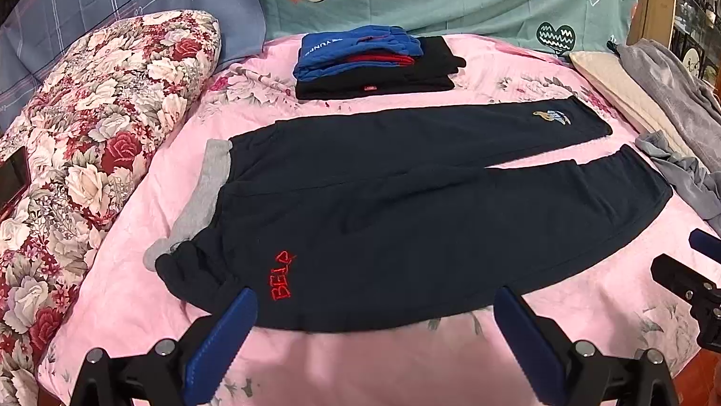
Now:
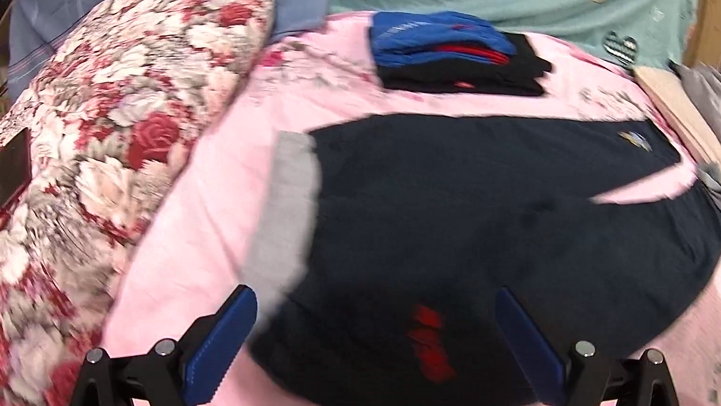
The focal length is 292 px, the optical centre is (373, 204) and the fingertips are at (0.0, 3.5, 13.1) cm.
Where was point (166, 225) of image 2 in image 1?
[129, 214]
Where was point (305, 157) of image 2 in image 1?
[223, 156]
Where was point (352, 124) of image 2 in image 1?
[262, 130]
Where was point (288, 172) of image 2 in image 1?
[209, 167]
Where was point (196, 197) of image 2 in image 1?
[152, 193]
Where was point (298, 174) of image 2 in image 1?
[216, 168]
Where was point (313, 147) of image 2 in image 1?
[229, 149]
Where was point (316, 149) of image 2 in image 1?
[230, 150]
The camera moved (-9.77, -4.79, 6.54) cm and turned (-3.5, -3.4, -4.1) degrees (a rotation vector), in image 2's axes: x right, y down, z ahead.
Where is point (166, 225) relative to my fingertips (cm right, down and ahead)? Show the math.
Same point in image 1: (129, 214)
Lens distortion: too large to triangulate
Estimated depth ~ 24.2 cm
Right of the camera ~ -21.1 cm
Down from the camera ~ 2.1 cm
Offset = (right, down, depth) - fingertips = (-21.1, 2.1, 24.2) - (0.0, 3.5, 13.1) = (-21.1, -1.4, 11.1) cm
Would the fingertips close on that exact spot? no
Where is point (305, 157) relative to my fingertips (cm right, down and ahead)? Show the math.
Same point in image 1: (223, 156)
Lens distortion: too large to triangulate
Estimated depth ~ 27.2 cm
Right of the camera ~ -6.5 cm
Down from the camera ~ -4.5 cm
Offset = (right, down, depth) - fingertips = (-6.5, -4.5, 27.2) - (0.0, 3.5, 13.1) = (-6.5, -8.0, 14.1) cm
Would the fingertips close on that exact spot? no
